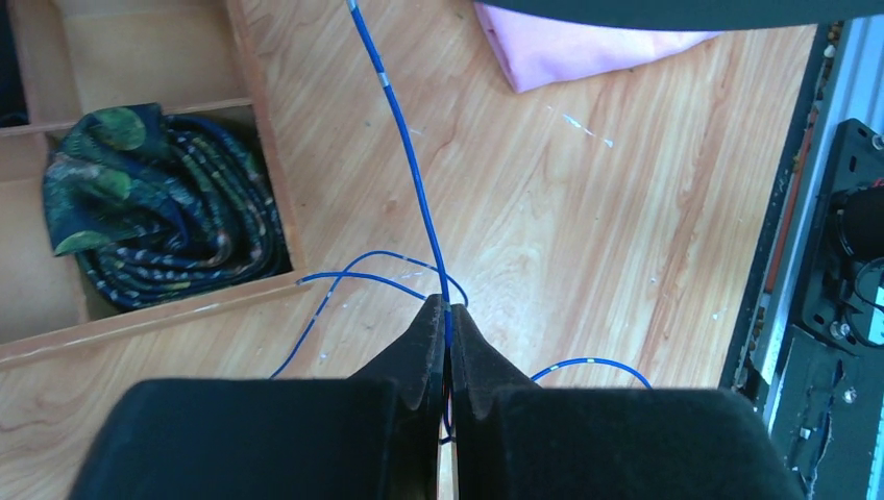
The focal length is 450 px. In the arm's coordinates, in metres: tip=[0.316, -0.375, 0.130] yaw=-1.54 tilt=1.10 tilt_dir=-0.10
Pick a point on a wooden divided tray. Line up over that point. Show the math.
Wooden divided tray: pixel (112, 52)
Spot straight below the gripper: (398, 327)
Error right in the picture ≈ -0.160 m
Error up in the picture ≈ 0.137 m
Picture right, in the arm's axes = (cos(yaw), sin(yaw)) = (cos(-1.54), sin(-1.54)) = (0.031, -1.000)
Picture up, in the arm's axes = (-sin(yaw), cos(yaw)) = (1.000, 0.031)
Move = error right · picture right + error up · picture up = -0.160 · (0.031, -1.000) + 0.137 · (1.000, 0.031) = (0.132, 0.164) m
Goal = tip + move = (0.316, -0.375) + (0.132, 0.164) = (0.448, -0.211) m
Length of the move = √(0.132² + 0.164²) = 0.211 m
Lined up before the move (within 0.02 m)? 0.211 ≥ 0.02, so no
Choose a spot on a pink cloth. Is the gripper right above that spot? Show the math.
Pink cloth: pixel (550, 51)
Spot straight below the gripper: (398, 327)
Error right in the picture ≈ 0.086 m
Error up in the picture ≈ 0.176 m
Picture right, in the arm's axes = (cos(yaw), sin(yaw)) = (cos(-1.54), sin(-1.54)) = (0.031, -1.000)
Picture up, in the arm's axes = (-sin(yaw), cos(yaw)) = (1.000, 0.031)
Move = error right · picture right + error up · picture up = 0.086 · (0.031, -1.000) + 0.176 · (1.000, 0.031) = (0.179, -0.081) m
Goal = tip + move = (0.316, -0.375) + (0.179, -0.081) = (0.495, -0.456) m
Length of the move = √(0.179² + (-0.081)²) = 0.196 m
Lined up (within 0.02 m)? 0.196 ≥ 0.02, so no
